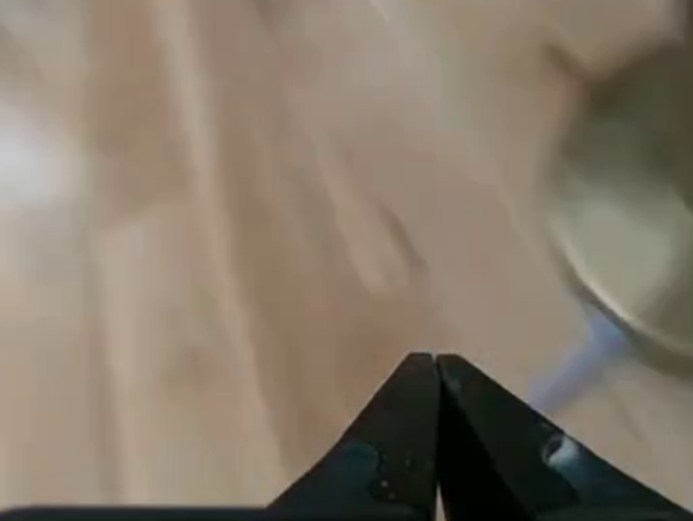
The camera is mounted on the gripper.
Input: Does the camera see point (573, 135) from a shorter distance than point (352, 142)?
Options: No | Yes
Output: Yes
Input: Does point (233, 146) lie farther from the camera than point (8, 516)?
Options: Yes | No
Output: Yes
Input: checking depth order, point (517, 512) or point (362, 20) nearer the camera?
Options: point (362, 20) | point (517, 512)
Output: point (517, 512)
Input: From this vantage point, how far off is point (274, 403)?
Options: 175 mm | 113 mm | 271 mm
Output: 175 mm
